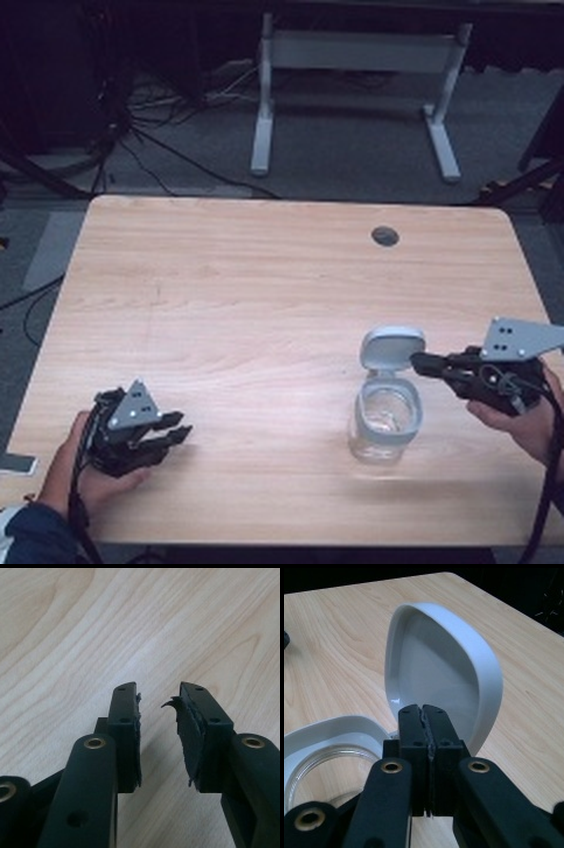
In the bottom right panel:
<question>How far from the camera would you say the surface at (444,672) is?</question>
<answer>162 mm.</answer>
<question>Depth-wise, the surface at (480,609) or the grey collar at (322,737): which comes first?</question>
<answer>The grey collar at (322,737).</answer>
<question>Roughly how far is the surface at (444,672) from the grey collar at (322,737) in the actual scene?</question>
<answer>92 mm.</answer>
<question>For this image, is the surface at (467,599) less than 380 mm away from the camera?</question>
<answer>No.</answer>
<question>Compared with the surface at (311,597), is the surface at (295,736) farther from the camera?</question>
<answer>No.</answer>
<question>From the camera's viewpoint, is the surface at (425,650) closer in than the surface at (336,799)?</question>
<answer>Yes.</answer>
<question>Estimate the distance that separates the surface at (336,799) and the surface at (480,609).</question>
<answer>471 mm.</answer>
